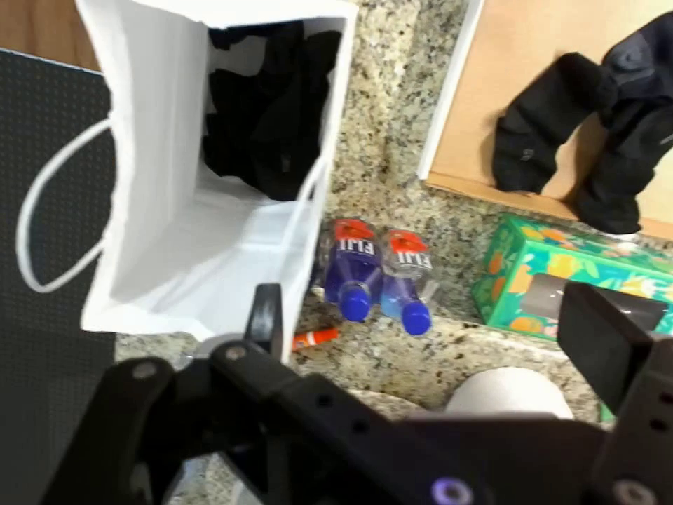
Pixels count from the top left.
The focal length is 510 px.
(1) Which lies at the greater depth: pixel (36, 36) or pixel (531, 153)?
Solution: pixel (36, 36)
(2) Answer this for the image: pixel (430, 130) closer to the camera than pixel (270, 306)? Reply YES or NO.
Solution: NO
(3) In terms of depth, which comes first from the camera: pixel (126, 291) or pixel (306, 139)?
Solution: pixel (126, 291)
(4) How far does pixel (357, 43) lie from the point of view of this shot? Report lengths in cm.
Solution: around 58.2 centimeters
